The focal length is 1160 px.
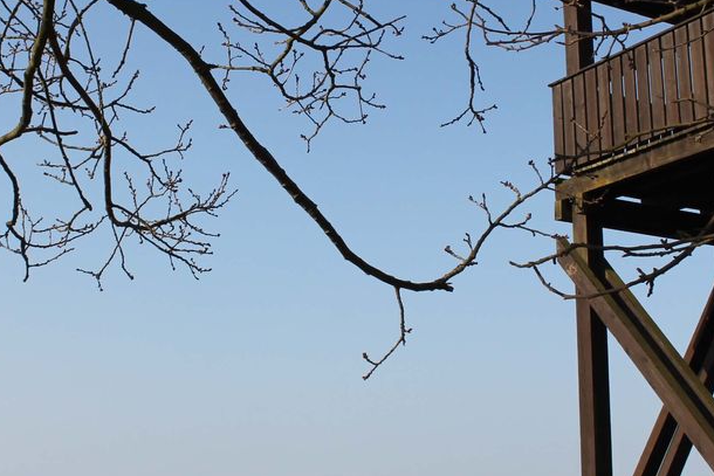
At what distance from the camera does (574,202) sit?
832 centimetres

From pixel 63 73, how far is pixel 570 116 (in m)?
4.88

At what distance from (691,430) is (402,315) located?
13.0 feet

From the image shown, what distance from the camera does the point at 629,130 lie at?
25.8ft

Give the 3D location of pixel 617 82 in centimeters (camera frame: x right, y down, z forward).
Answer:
(181, -108, 806)

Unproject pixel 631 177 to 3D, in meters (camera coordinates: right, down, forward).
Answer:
(1.83, -0.41, 7.79)

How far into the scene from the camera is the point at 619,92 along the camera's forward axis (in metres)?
8.03

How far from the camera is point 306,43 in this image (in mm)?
4196

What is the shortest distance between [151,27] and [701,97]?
457 centimetres

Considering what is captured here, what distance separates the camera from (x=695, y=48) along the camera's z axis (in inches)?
294

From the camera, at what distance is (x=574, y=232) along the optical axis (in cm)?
831

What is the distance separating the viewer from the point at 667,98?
24.9ft

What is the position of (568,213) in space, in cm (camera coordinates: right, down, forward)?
(151, -18, 839)

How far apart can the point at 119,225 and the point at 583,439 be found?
450cm

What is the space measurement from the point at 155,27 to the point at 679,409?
15.2 ft

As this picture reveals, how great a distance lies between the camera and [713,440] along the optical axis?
23.3 feet

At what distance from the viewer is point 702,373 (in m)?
8.19
